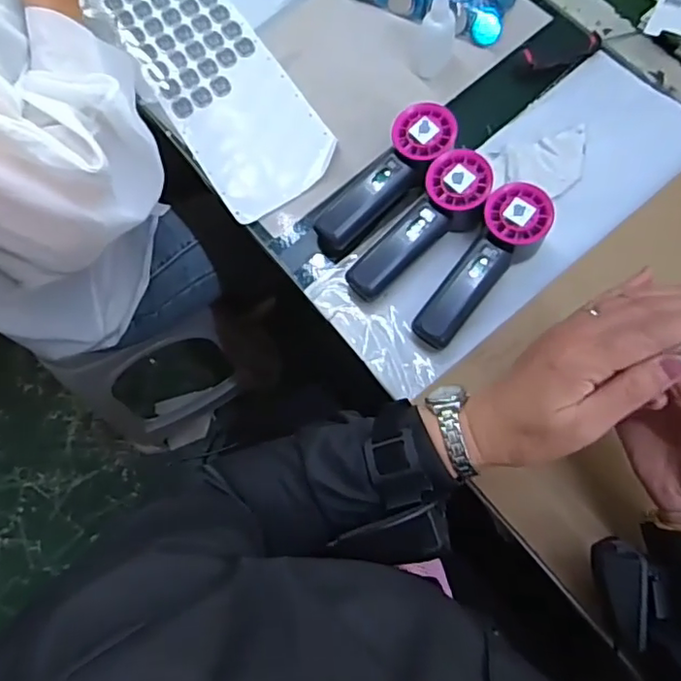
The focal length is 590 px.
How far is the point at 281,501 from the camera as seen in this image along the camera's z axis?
40.8 centimetres

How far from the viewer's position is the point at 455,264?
1.729 ft

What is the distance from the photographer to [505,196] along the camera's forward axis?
511 millimetres

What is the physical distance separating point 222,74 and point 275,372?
71.6cm

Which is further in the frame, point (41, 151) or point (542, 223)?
point (542, 223)

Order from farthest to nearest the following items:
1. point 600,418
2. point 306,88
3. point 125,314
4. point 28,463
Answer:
1. point 28,463
2. point 125,314
3. point 306,88
4. point 600,418

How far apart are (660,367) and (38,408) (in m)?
1.315

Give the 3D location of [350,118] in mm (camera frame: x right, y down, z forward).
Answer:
(10, -223, 597)

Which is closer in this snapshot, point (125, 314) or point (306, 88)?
point (306, 88)

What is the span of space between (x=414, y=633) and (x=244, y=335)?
960mm

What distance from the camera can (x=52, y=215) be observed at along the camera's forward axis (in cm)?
47.8

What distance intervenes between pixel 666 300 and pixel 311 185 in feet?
1.132

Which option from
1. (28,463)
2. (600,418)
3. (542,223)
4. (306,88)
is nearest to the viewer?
(600,418)

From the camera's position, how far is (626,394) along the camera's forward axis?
336 mm

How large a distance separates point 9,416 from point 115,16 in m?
0.974

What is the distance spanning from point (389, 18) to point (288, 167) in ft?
0.675

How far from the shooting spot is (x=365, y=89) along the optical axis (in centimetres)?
61.0

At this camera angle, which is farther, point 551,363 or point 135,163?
point 135,163

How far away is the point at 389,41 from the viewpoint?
62.5 cm

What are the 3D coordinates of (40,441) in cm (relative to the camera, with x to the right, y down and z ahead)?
(-63.7, 21.5, 125.9)

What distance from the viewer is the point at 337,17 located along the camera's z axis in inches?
25.34

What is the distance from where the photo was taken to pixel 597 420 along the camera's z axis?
0.340 m

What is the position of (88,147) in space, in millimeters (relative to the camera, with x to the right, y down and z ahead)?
(-206, -158, 486)
